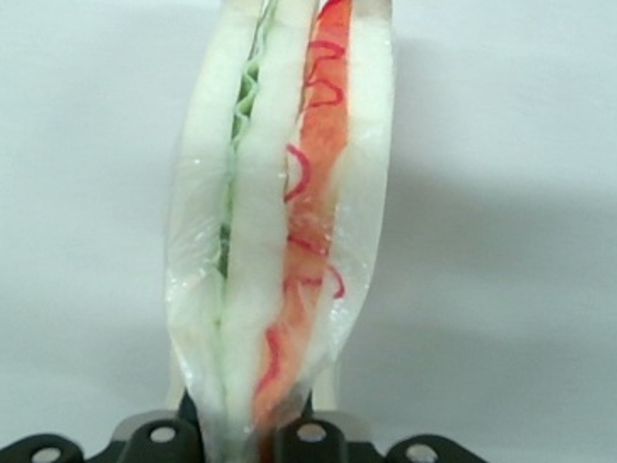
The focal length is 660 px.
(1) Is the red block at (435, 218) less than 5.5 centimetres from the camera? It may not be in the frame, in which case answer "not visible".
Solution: not visible
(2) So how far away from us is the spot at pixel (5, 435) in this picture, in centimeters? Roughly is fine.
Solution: 28
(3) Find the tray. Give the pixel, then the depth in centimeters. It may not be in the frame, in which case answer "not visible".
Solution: not visible
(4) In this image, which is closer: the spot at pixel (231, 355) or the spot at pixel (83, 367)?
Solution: spot at pixel (231, 355)
